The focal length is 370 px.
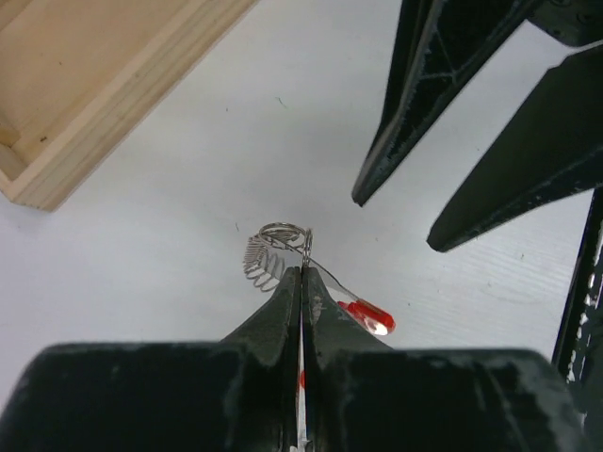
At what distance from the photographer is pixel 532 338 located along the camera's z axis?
0.317 m

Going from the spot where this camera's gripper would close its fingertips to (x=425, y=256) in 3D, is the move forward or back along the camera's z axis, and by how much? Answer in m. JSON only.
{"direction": "forward", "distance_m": 0.189}

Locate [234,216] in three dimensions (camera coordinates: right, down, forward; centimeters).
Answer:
(-7.3, -0.9, 36.7)

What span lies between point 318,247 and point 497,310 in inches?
6.64

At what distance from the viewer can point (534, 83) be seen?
1.145 feet

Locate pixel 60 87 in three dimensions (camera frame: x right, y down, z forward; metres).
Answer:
(-0.279, -0.157, 0.412)

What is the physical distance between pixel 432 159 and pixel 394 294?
0.437 feet

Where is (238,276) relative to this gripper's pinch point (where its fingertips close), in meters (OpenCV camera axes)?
(-0.064, 0.030, 0.208)

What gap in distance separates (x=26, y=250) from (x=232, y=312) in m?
0.240

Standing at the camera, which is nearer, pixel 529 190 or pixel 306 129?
pixel 529 190

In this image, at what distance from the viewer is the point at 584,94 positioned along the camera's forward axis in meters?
0.095

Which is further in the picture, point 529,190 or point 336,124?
point 336,124

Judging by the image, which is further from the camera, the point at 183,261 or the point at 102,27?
the point at 102,27

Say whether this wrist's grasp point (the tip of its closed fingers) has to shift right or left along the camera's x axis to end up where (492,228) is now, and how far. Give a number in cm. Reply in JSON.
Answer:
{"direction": "right", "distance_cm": 6.0}

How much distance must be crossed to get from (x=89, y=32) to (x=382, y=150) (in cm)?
45.8

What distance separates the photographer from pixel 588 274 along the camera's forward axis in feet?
1.044

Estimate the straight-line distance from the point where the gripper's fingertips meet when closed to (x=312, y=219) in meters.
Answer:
0.209

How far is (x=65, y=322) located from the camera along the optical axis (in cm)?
37.4

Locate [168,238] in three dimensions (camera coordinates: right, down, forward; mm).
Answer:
(-141, 14, 373)

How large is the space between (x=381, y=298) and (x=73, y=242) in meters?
0.323

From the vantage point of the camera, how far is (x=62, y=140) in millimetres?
346

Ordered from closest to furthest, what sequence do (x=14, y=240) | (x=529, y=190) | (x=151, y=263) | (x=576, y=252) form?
(x=529, y=190)
(x=576, y=252)
(x=151, y=263)
(x=14, y=240)

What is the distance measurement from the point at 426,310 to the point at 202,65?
34.2cm

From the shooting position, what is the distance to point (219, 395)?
1.22 inches

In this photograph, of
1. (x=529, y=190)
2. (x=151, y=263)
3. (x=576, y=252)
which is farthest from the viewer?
(x=151, y=263)

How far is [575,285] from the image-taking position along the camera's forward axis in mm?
319

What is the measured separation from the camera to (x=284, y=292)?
0.111 meters
